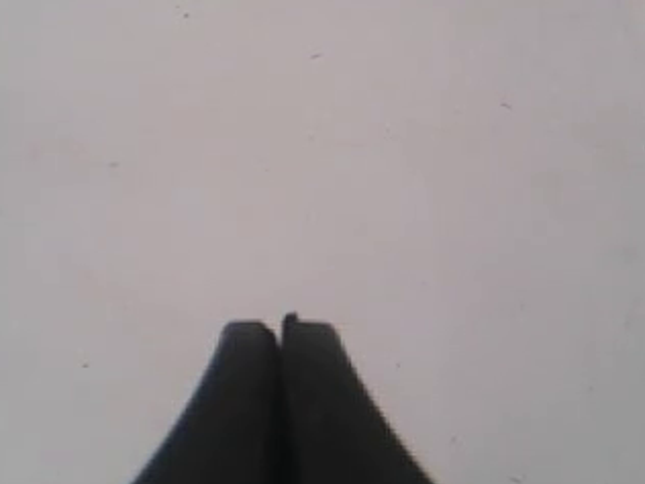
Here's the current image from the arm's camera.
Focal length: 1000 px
What distance is the surface at (245,209) from the camera at?
(A) 6.8 in
(B) 12.6 in
(C) 3.6 in
(D) 2.0 in
B

How far away from the viewer does the surface at (590,101) sit?
(A) 20.6 in
(B) 14.0 in
B

What's the spatial distance between the surface at (317,250) and the surface at (590,101)?
(A) 4.7 in
(B) 26.0 in
(C) 14.7 in
(D) 8.3 in
A

How far from the camera would you say the surface at (623,297) is?
(A) 6.1 in
(B) 11.8 in
B

Report the depth value at the surface at (558,313).
(A) 11.6 in
(B) 5.5 in
A

Find the depth of the surface at (123,329).
(A) 21.6 in
(B) 11.4 in
B

